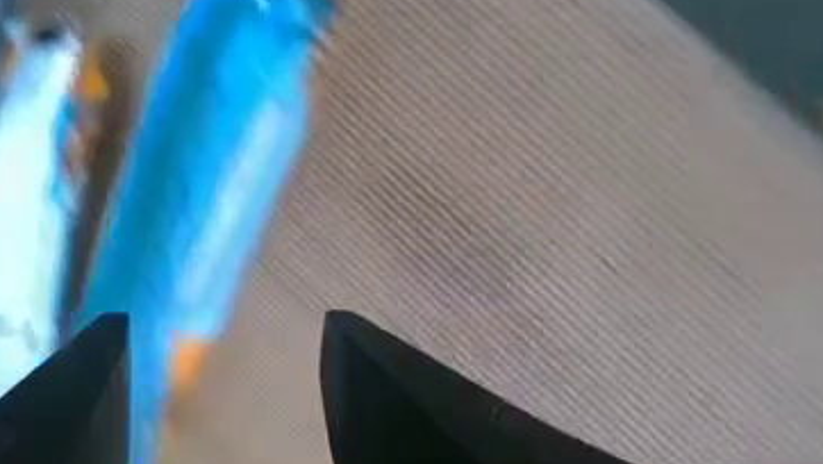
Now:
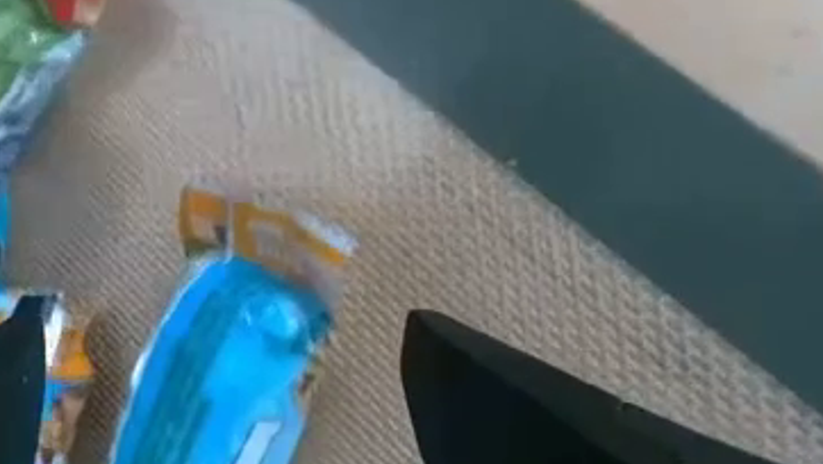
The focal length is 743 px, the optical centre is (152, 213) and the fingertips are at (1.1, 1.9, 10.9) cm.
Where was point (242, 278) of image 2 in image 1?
out of view
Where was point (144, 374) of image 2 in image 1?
[158, 80]
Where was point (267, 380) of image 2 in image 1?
[275, 66]
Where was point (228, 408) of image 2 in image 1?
[238, 96]
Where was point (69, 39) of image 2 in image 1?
out of view
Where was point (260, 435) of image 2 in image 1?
[269, 116]
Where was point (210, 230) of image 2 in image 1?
out of view
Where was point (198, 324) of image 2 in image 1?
[212, 21]
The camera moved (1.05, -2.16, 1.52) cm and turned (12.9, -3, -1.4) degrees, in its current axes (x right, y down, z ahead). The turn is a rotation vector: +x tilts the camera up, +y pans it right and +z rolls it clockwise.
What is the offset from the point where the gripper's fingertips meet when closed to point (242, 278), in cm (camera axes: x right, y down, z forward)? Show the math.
Match in image 1: out of view, so can't triangulate
Estimated depth ≈ 11.9 cm
Right of the camera = (x − centre x) × depth / focal length = (242 − 152) × 11.9 / 743 = 1.4 cm
Down from the camera = (y − centre y) × depth / focal length = (278 − 213) × 11.9 / 743 = 1.0 cm
From the fingertips = (right, down, depth) − fingertips = (1.4, 1.0, 11.9) − (1.1, 1.9, 10.9) = (0.3, -0.9, 1.0) cm
Between the fingers? maybe
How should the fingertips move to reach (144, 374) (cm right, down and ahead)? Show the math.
Match in image 1: (158, 80)
Lens distortion: small
Without the rotation = (158, 80) rotated by (-12.9, 3, 1.4) degrees = (198, 249)
Disparity in y = 249 − 374 = -125 px
Pixels from centre = 249 − 213 = 36 px
Depth = (focal length × move down − pixels from centre × move ahead) / disparity = (743 × (-2.16) − 36 × 1.52) / (-125) = (-1604.88 − 54.72) / (-125) = -1659.6 / (-125) = 13.3 cm
Right of the camera = (x − centre x) × depth / focal length = (144 − 152) × 13.3 / 743 = -0.1 cm
Down from the camera = (y − centre y) × depth / focal length = (374 − 213) × 13.3 / 743 = 2.9 cm
From the fingertips = (right, down, depth) − fingertips = (-0.1, 2.9, 13.3) − (1.1, 1.9, 10.9) = (-1.2, 1.0, 2.4) cm
Between the fingers? no
